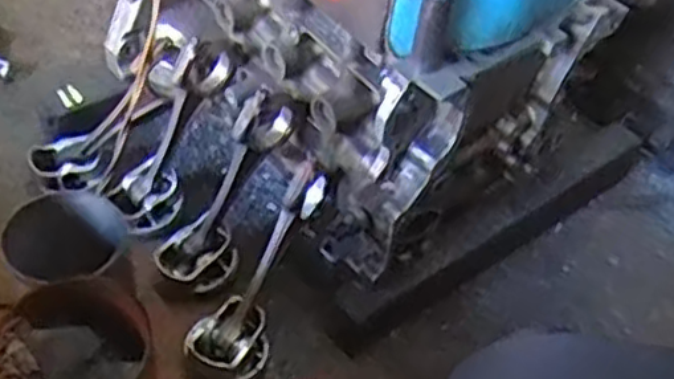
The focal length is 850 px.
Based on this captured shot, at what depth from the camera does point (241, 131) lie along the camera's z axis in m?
0.737

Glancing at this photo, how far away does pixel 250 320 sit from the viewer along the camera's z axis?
758mm

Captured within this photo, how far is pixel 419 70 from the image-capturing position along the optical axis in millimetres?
624

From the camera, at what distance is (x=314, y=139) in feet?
2.668

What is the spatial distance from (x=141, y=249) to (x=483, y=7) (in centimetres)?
40.1

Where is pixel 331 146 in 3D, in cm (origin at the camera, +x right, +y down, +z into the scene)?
(-0.5, -3.9, 77.4)

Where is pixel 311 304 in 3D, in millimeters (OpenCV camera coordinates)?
(-24, 108, 797)

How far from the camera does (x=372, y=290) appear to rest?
75.6 cm

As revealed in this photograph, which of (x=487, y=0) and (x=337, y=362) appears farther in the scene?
(x=337, y=362)

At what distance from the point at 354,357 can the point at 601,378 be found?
0.426 metres

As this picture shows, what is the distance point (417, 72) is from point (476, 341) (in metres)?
0.301

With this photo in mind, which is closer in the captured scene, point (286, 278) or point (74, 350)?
point (74, 350)

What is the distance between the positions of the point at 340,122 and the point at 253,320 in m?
0.193

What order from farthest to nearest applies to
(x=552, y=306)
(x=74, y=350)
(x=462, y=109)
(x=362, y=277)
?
(x=552, y=306)
(x=362, y=277)
(x=462, y=109)
(x=74, y=350)

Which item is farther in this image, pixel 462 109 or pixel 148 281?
pixel 148 281

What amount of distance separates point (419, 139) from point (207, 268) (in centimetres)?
24.6

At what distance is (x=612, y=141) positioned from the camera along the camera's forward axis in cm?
94.9

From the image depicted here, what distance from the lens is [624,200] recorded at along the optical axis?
3.069 feet

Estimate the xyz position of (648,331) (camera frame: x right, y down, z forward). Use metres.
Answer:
(0.302, 0.138, 0.833)

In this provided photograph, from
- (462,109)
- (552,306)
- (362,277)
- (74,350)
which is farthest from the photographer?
(552,306)

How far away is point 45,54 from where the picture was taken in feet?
3.273

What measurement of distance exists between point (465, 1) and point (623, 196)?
1.362 ft

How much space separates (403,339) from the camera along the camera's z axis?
78.9cm
